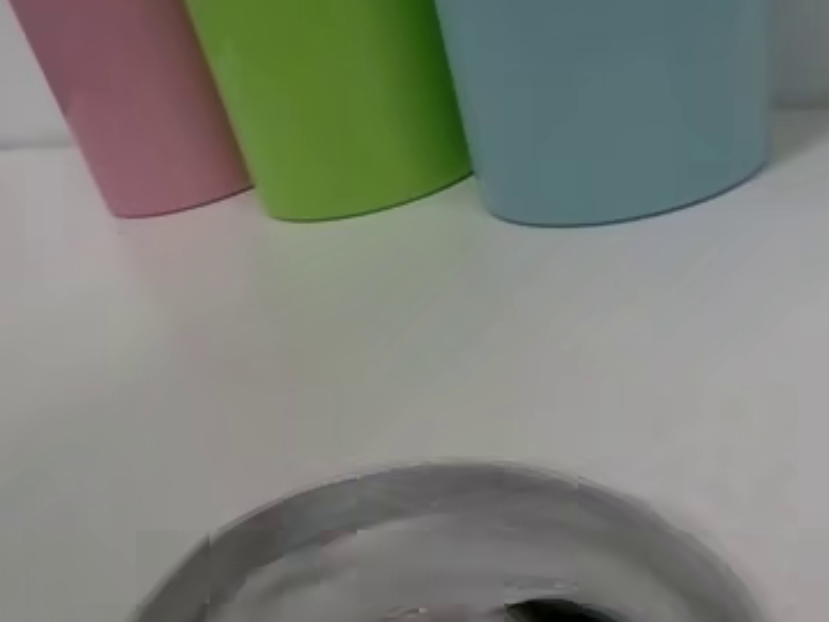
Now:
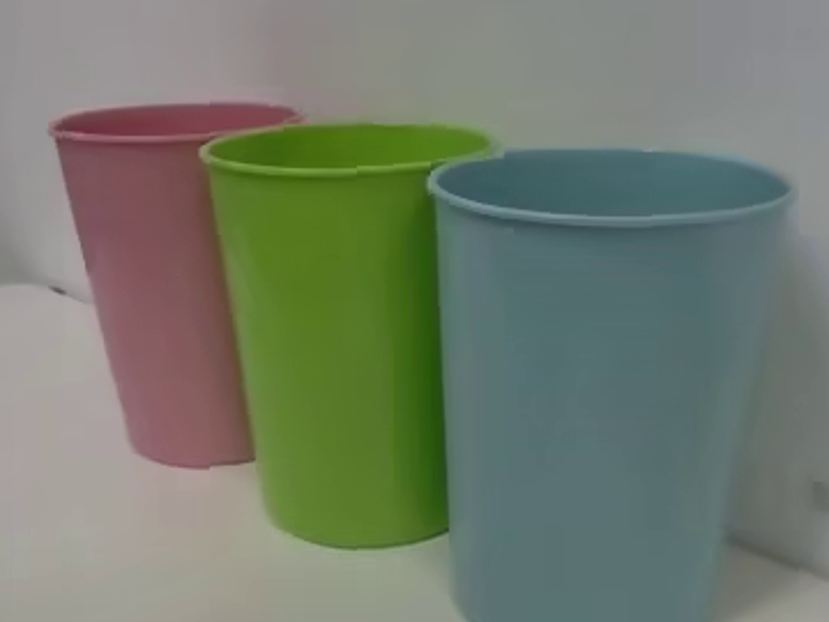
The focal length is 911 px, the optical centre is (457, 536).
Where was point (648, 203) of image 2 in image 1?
out of view
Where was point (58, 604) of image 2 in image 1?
[75, 326]
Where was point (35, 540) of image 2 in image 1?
[37, 296]
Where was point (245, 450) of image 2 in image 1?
[237, 177]
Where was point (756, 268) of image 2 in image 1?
out of view
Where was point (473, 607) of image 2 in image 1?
[512, 203]
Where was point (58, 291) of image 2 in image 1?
[7, 151]
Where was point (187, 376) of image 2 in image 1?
[152, 101]
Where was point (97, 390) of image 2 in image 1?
[68, 195]
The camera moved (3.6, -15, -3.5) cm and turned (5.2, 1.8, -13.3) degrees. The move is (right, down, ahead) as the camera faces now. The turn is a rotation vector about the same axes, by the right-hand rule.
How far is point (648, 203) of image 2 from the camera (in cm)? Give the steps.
In image 1: out of view, so can't triangulate
Depth ≈ 47.4 cm
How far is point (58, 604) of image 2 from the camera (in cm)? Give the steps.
In image 1: (75, 326)
Lens distortion: small
Without the rotation = (75, 326) rotated by (-5.2, -1.8, 13.3) degrees = (98, 324)
Parallax in y = 324 − 604 = -280 px
Pixels from centre = 324 − 536 = -212 px
Depth = (focal length × move down − pixels from centre × move ahead) ÷ parallax = (911 × (-15) − (-212) × (-3.5)) ÷ (-280) = (-13665 − 742) ÷ (-280) = -14407 ÷ (-280) = 51.5 cm
